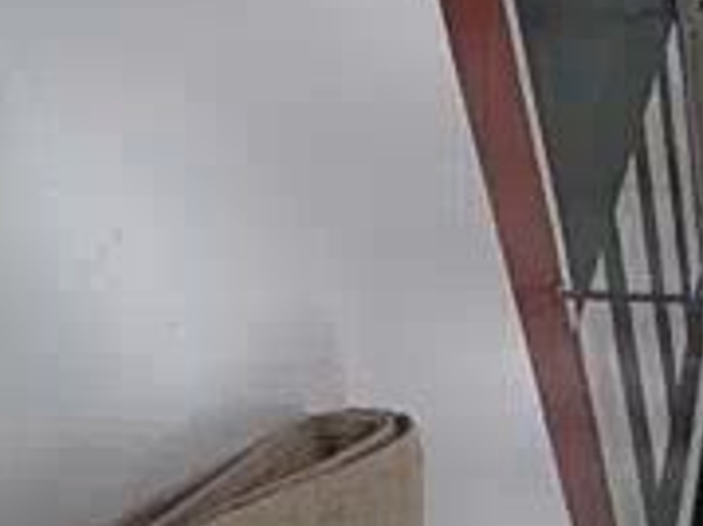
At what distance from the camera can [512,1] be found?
3.074 m

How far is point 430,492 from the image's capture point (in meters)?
0.471

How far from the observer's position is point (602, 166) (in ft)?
13.574

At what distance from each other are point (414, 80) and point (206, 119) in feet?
0.583

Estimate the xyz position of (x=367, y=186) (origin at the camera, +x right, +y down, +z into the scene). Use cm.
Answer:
(0.7, -3.7, 40.6)

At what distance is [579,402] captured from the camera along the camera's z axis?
3901 mm

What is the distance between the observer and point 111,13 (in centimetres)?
26.1

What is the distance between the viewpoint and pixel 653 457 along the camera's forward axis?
527.4 centimetres

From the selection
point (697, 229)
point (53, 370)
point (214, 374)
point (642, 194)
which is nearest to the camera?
point (53, 370)

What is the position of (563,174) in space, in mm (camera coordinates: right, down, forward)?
(890, -373, 3601)

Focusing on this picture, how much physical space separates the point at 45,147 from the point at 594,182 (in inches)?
156.25

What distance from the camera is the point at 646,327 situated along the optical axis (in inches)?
197.31

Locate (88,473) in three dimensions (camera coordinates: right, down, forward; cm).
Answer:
(-7.9, 6.3, 25.4)

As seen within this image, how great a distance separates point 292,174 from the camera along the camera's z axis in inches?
13.79

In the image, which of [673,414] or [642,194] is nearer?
[642,194]

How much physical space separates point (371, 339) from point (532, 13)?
3081 mm

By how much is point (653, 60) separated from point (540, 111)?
2215mm

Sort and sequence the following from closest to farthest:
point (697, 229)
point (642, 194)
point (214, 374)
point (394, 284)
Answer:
point (214, 374) → point (394, 284) → point (642, 194) → point (697, 229)

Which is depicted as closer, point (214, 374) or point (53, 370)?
point (53, 370)

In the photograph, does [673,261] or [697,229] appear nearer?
[673,261]

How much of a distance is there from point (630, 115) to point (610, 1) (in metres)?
0.640

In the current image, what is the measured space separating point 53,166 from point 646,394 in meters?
5.184

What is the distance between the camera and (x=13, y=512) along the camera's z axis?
229 mm
